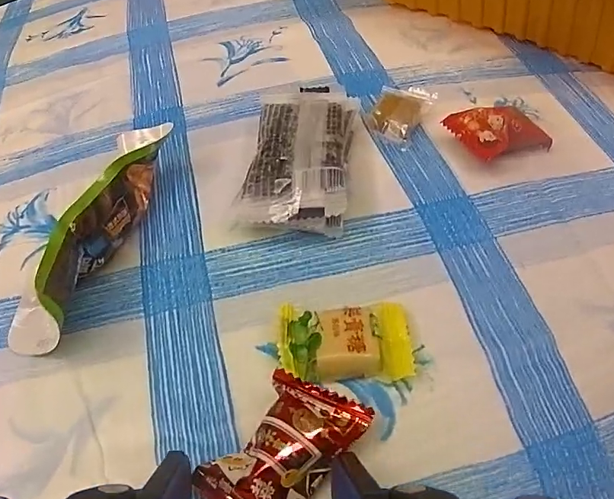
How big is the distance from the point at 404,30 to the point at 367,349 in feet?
0.804

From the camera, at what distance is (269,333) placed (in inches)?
8.05

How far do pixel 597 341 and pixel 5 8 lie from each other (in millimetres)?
542

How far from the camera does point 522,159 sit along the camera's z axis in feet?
0.858

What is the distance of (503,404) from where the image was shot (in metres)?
0.180

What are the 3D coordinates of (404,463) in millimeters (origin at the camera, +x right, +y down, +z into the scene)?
(32, 66, 168)

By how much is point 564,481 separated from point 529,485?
0.041 ft

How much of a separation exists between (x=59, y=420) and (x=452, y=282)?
15.5cm

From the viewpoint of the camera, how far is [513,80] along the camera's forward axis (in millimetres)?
308

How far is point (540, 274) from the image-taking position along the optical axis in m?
0.215

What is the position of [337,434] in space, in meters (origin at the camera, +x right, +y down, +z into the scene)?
(0.009, 0.053, 0.159)

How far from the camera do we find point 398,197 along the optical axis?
0.247m

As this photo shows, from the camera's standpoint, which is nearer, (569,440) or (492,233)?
(569,440)

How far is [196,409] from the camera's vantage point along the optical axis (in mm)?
185

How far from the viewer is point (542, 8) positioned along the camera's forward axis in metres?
0.303

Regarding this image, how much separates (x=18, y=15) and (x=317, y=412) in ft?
1.501

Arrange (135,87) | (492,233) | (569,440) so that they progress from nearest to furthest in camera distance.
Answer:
(569,440), (492,233), (135,87)

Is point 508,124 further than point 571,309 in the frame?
Yes

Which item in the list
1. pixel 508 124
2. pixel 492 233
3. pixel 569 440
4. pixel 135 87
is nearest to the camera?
pixel 569 440

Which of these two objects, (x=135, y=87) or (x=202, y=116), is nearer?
(x=202, y=116)

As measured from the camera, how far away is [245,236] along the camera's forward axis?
0.237m

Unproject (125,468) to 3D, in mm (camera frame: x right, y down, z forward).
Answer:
(-60, 71, 171)

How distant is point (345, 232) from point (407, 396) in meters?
0.077
